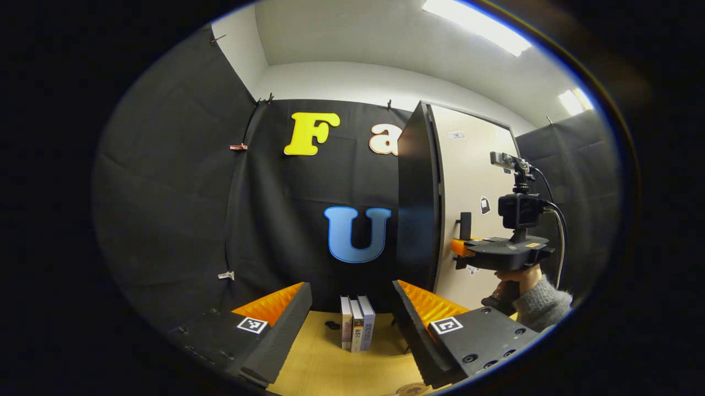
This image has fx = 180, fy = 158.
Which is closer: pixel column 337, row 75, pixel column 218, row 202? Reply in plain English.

Looks like pixel column 218, row 202.

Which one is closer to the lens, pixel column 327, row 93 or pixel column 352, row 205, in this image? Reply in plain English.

Pixel column 352, row 205 is nearer the lens.

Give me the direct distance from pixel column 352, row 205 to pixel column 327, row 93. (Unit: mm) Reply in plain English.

Looks like 896 mm.

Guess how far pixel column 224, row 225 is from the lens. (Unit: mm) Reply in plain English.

About 671 mm from the camera.

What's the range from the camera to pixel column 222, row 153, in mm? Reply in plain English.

619 mm.

